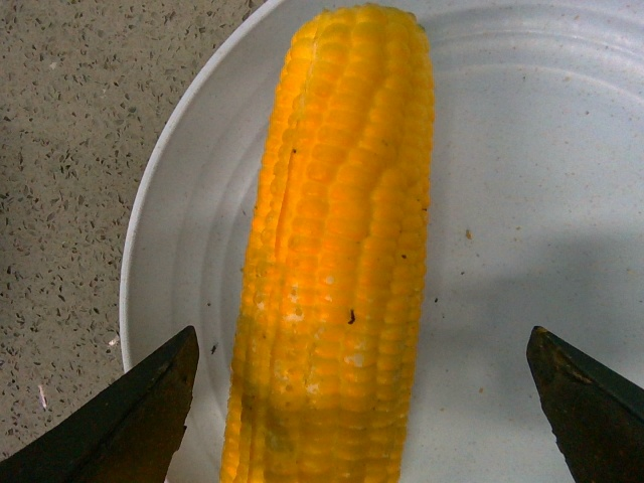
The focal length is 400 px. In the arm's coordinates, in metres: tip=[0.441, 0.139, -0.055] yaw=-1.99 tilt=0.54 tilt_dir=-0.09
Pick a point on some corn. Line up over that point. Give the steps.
Corn: pixel (327, 336)
Where the gripper would land: (353, 336)
Error right in the picture ~ -0.004 m
Error up in the picture ~ 0.002 m
Picture right, in the arm's axes = (cos(yaw), sin(yaw)) = (cos(-1.99), sin(-1.99)) = (-0.407, -0.913)
Picture up, in the arm's axes = (-sin(yaw), cos(yaw)) = (0.913, -0.407)
Move = error right * picture right + error up * picture up = -0.004 * (-0.407, -0.913) + 0.002 * (0.913, -0.407) = (0.003, 0.003) m
Goal = tip + move = (0.441, 0.139) + (0.003, 0.003) = (0.444, 0.142) m
Length of the move = sqrt(0.003**2 + 0.003**2) = 0.004 m
Lined up before the move (within 0.02 m)? 0.004 < 0.02, so yes
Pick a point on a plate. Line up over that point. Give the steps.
Plate: pixel (535, 244)
Where the gripper would land: (353, 336)
Error right in the picture ~ 0.053 m
Error up in the picture ~ 0.024 m
Picture right, in the arm's axes = (cos(yaw), sin(yaw)) = (cos(-1.99), sin(-1.99)) = (-0.407, -0.913)
Picture up, in the arm's axes = (-sin(yaw), cos(yaw)) = (0.913, -0.407)
Move = error right * picture right + error up * picture up = 0.053 * (-0.407, -0.913) + 0.024 * (0.913, -0.407) = (0.000, -0.058) m
Goal = tip + move = (0.441, 0.139) + (0.000, -0.058) = (0.441, 0.081) m
Length of the move = sqrt(0.000**2 + (-0.058)**2) = 0.058 m
Lined up before the move (within 0.02 m)? 0.058 >= 0.02, so no
